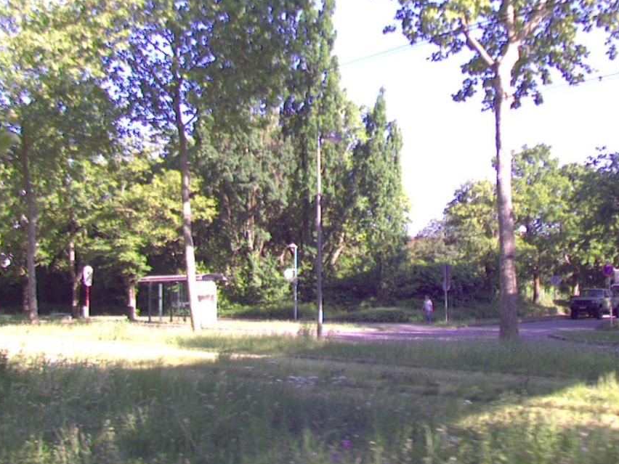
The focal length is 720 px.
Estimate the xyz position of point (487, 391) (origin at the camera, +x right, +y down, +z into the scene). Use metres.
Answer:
(2.45, 2.11, 9.64)

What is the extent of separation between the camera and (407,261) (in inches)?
1846

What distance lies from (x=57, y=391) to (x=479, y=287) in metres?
42.0

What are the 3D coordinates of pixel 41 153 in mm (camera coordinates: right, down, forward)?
(-12452, -3514, 35770)

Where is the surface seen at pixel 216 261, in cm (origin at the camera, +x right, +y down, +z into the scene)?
(-656, 211, 5266)

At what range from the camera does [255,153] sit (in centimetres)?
5082

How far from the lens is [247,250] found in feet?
164

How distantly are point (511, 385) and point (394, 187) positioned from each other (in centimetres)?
3613

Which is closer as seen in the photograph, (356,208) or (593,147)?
(593,147)

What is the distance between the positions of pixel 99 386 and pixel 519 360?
7451 millimetres

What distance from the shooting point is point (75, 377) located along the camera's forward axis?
32.5ft

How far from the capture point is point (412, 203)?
56485mm

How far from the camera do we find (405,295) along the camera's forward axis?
155ft

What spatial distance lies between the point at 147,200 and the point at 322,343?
28.0 m

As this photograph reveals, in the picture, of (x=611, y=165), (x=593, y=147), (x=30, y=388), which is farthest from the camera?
(x=611, y=165)

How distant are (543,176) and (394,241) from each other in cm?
1797

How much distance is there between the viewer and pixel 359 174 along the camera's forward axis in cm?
4667

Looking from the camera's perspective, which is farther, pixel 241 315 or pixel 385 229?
pixel 241 315

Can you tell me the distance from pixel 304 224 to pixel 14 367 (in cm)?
3995

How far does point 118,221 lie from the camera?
53217 millimetres

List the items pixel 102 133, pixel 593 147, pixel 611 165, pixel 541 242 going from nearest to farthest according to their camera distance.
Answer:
pixel 102 133, pixel 593 147, pixel 611 165, pixel 541 242

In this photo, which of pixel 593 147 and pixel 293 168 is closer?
pixel 593 147

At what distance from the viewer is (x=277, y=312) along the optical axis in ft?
151
